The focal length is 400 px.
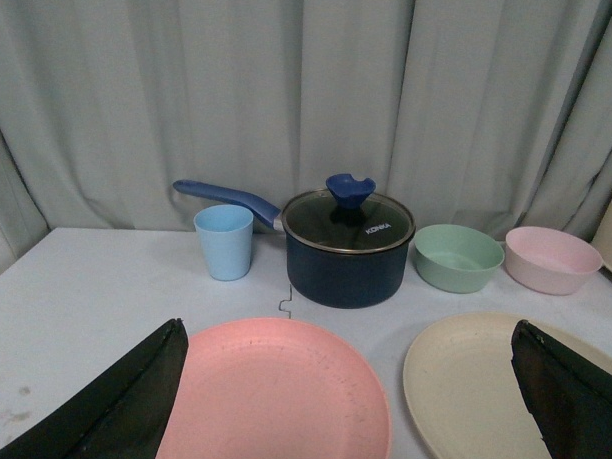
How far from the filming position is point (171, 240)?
0.636 meters

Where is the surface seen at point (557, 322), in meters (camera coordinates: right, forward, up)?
(0.313, 0.490, -0.116)

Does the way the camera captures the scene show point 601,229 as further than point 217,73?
Yes

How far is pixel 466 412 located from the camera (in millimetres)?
367

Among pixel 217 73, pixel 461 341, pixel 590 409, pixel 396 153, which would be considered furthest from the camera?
pixel 396 153

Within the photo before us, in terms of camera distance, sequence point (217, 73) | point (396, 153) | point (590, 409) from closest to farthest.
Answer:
1. point (590, 409)
2. point (217, 73)
3. point (396, 153)

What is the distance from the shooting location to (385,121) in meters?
0.534

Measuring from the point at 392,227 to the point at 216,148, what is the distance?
0.263 metres

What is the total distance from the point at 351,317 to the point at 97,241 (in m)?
0.421

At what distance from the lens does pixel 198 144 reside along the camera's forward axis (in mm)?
552

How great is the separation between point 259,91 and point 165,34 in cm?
12.9

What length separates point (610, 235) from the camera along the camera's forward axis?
1.903 feet

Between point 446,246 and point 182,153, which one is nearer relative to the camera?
point 182,153

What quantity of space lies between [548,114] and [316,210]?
1.065 feet

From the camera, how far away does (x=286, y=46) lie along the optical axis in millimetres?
488

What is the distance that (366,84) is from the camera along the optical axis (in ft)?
1.662

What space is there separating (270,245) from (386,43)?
0.327 m

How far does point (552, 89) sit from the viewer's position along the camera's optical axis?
0.501 meters

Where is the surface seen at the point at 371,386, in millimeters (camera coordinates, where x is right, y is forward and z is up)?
(61, 365, -145)

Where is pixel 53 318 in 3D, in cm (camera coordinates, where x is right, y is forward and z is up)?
(-30.7, 47.8, -10.8)

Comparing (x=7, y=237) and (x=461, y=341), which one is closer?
(x=461, y=341)

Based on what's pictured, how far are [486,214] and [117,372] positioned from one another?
639mm

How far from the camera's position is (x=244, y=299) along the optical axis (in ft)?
1.697
